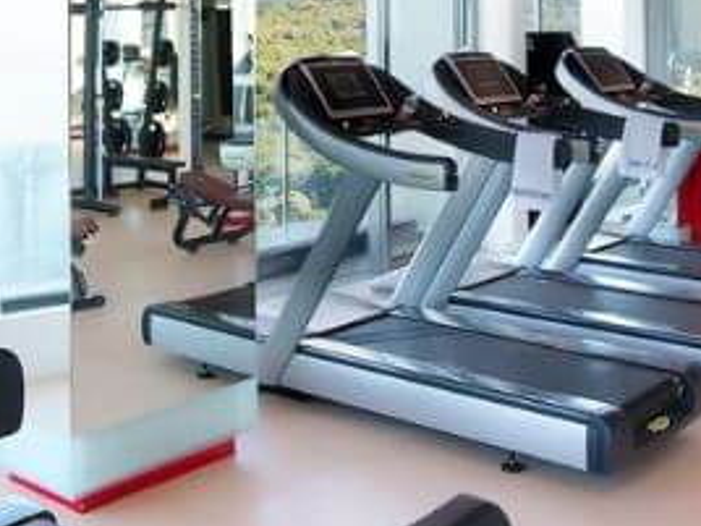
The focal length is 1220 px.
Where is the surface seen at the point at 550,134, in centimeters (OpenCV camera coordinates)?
(79, -50, 476)

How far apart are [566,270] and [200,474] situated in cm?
272

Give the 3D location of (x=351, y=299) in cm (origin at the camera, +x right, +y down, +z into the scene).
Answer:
(1, 20, 665)

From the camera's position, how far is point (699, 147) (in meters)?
6.56

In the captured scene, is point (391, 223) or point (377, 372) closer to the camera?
point (377, 372)

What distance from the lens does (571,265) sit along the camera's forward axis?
6.21 m

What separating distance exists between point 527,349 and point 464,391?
0.62 m

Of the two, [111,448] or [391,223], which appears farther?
[391,223]

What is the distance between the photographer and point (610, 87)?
6.25 metres

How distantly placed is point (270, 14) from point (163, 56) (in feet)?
8.71

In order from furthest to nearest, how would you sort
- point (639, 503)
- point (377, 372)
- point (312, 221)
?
point (312, 221) > point (377, 372) > point (639, 503)

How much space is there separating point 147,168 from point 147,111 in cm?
22

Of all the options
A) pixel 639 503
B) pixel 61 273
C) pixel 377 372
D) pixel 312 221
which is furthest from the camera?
pixel 312 221

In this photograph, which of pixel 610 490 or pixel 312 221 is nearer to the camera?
pixel 610 490

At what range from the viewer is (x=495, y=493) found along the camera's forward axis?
390cm

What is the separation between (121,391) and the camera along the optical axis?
384 centimetres

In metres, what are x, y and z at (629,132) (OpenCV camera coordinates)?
(1.26, -0.59, 5.49)

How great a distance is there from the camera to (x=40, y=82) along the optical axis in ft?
16.1

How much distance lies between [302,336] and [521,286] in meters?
1.42

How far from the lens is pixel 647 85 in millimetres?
6603

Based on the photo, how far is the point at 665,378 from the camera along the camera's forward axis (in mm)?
4235

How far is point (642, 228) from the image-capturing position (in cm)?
686

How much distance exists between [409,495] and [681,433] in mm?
1193
